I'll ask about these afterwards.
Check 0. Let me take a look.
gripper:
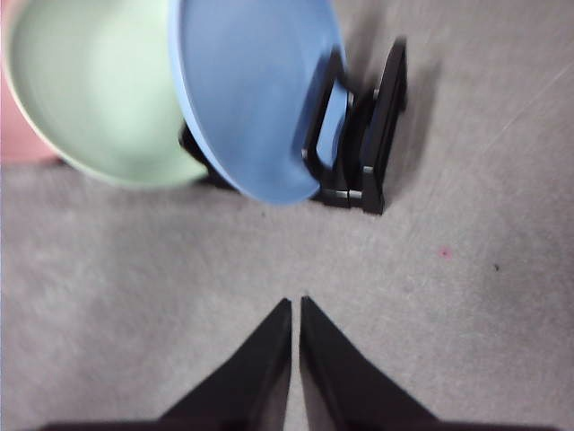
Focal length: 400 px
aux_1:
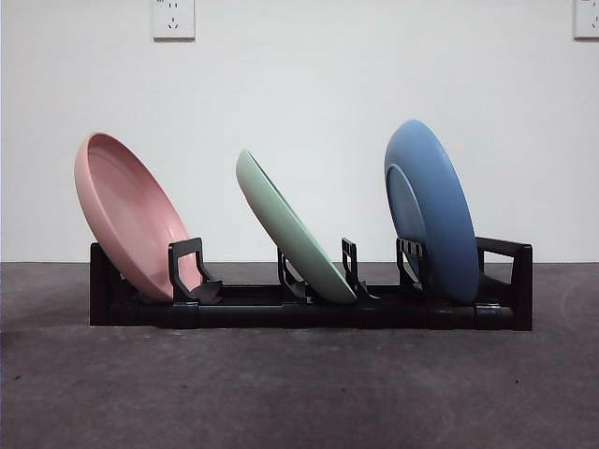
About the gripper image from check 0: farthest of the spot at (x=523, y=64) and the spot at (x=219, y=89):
The spot at (x=523, y=64).
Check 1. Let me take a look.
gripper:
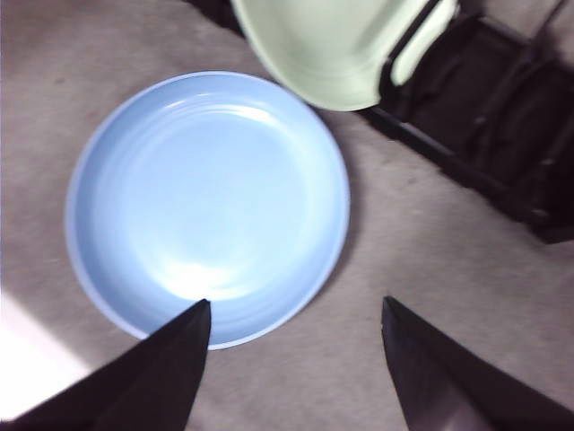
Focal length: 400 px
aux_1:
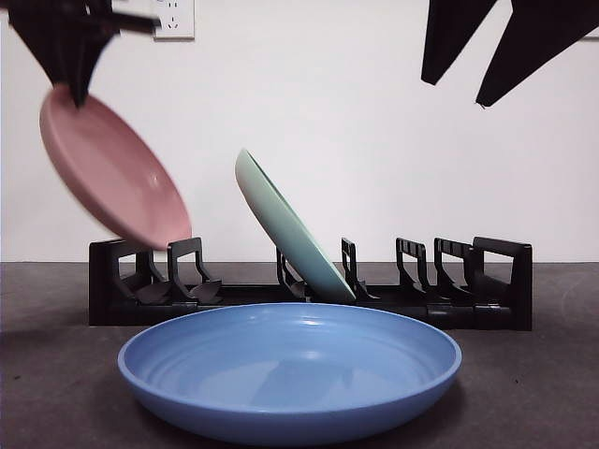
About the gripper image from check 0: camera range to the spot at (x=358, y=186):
33 centimeters.
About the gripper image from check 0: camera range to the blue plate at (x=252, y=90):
30 centimeters.
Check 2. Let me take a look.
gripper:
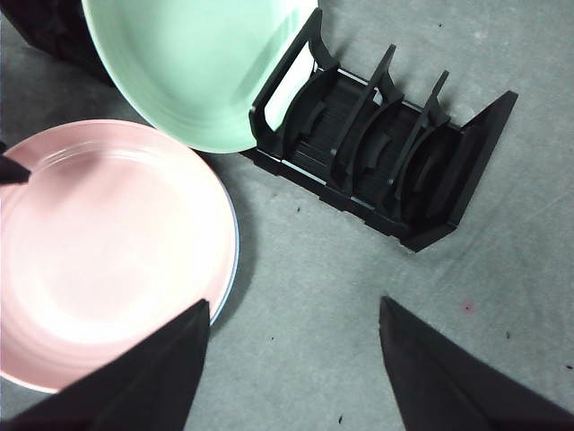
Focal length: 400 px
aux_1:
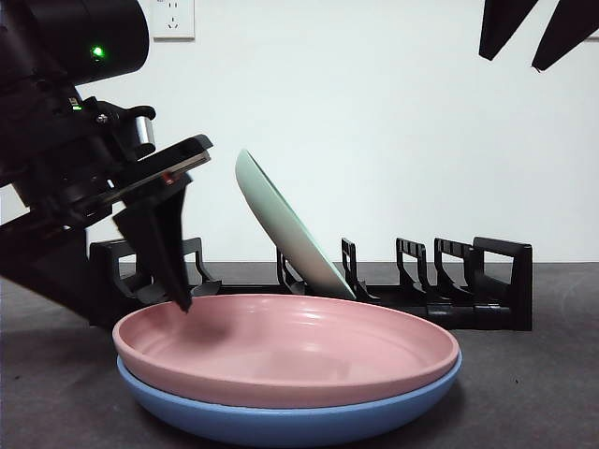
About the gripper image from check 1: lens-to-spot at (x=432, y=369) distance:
8 centimeters.
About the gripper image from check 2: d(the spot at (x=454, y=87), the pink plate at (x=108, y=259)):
34 centimeters.
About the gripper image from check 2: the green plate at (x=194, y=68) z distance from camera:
31 centimeters.
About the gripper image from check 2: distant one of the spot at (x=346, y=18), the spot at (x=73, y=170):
The spot at (x=346, y=18).
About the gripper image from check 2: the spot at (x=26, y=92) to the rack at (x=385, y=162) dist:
33 centimeters.
